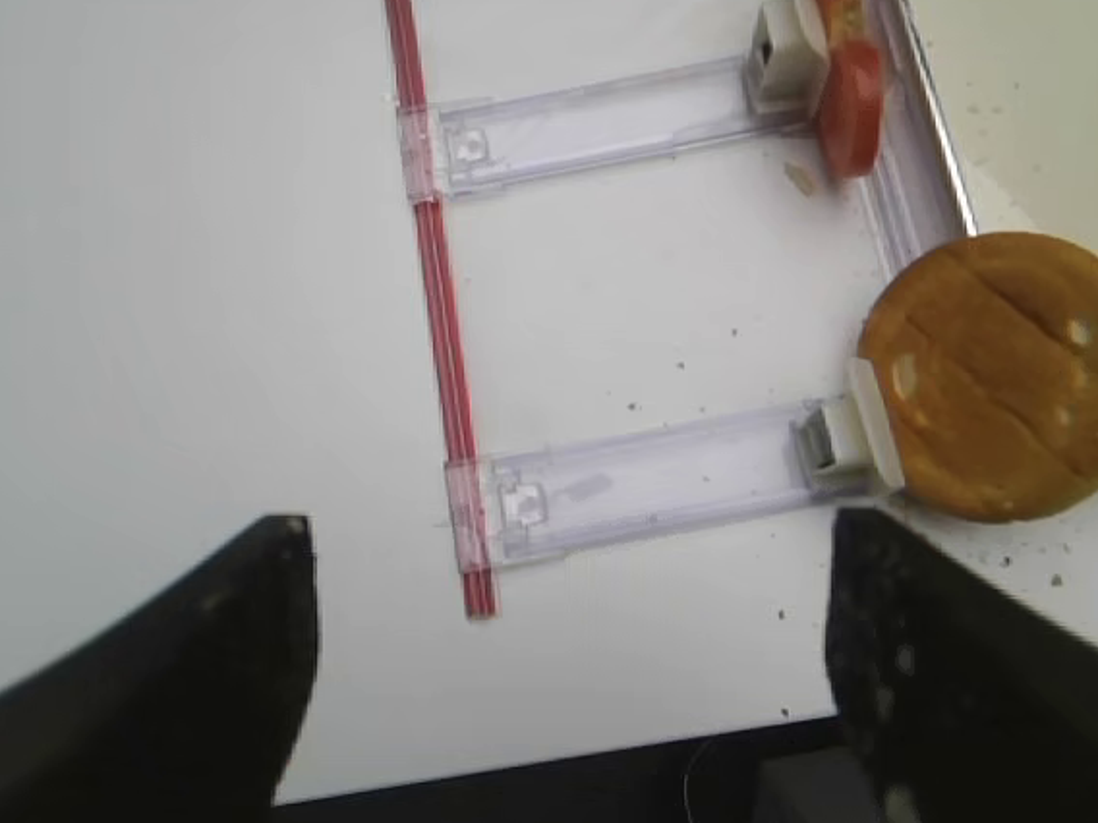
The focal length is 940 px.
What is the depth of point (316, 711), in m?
0.32
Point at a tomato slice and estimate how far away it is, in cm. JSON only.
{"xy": [849, 109], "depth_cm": 30.1}
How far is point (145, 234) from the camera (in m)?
0.36
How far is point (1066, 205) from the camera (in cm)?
33.9
